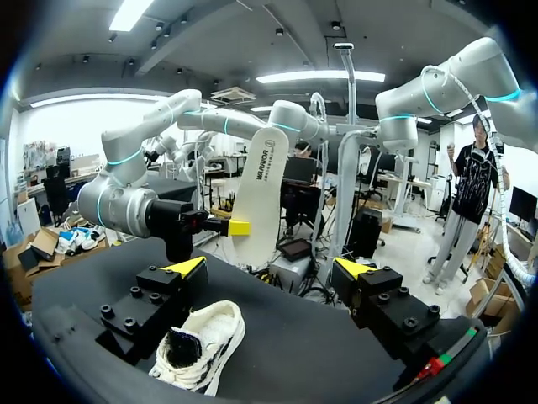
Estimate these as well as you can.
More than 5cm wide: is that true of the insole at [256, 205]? Yes
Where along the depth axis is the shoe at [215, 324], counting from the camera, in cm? About 25.8cm
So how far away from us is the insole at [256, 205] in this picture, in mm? About 305mm
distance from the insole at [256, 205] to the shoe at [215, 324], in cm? About 24.1cm
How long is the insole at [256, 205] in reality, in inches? About 9.7in
